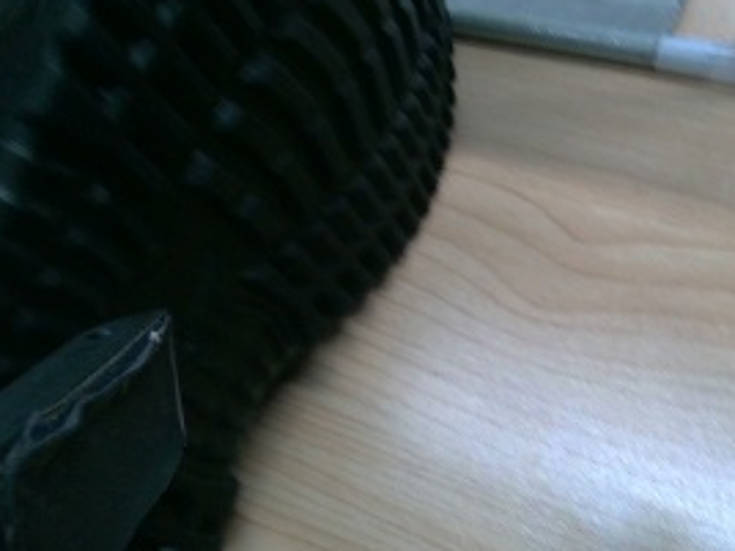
Relative to the camera, pixel x=399, y=527 sits at a depth of 13.7 cm.
A straight line from pixel x=495, y=398 to pixel x=527, y=401 would be 0.8 cm long.
Between pixel x=45, y=382 and pixel x=423, y=379, the greater distance from the camera belongs to pixel x=423, y=379.
